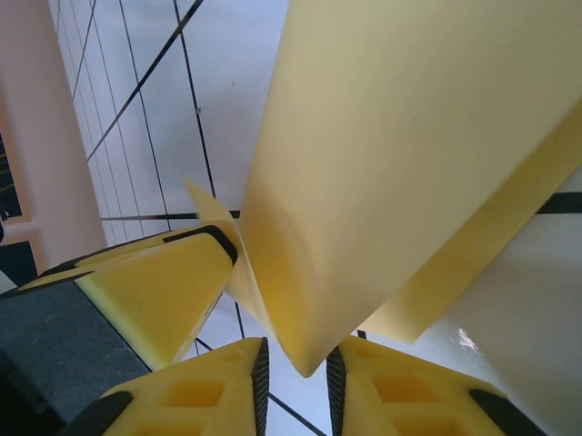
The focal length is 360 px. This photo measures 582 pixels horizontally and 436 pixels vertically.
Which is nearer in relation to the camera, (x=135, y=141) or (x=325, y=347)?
(x=325, y=347)

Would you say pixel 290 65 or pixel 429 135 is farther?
pixel 290 65

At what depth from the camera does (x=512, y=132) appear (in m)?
0.069

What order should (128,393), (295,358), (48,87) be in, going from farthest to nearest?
(48,87)
(295,358)
(128,393)

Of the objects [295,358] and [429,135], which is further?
[295,358]

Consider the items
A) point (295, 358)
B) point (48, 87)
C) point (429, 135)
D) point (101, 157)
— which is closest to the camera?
point (429, 135)

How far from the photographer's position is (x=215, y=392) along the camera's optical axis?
0.228 feet

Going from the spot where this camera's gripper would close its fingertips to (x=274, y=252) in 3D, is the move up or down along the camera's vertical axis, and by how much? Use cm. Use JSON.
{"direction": "up", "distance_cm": 2.3}

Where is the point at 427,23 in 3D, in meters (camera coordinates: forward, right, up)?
(0.078, 0.030, 0.043)

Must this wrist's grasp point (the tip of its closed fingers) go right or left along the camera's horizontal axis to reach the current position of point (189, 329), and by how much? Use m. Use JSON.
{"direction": "left", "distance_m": 0.031}

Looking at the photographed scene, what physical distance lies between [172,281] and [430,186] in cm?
7.5

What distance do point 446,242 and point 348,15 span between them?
2.54 inches

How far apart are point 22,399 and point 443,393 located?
120mm

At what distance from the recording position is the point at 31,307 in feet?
0.316

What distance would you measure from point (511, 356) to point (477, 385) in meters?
0.024

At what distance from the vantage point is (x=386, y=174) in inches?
3.76

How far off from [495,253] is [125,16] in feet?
0.954

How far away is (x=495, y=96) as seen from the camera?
0.070 metres

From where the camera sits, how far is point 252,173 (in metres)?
0.152

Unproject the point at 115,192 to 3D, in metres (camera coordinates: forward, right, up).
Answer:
(0.449, -0.221, 0.037)

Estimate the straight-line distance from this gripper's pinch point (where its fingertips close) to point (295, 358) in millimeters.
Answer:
16

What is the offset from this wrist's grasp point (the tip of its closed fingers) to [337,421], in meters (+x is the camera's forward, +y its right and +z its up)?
(-0.020, 0.008, -0.006)

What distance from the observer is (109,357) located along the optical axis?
0.098 metres

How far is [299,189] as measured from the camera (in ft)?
0.400

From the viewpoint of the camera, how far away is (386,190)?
3.79 inches

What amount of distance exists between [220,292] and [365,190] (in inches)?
2.13

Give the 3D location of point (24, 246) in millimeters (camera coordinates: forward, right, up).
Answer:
(592, -444, -41)
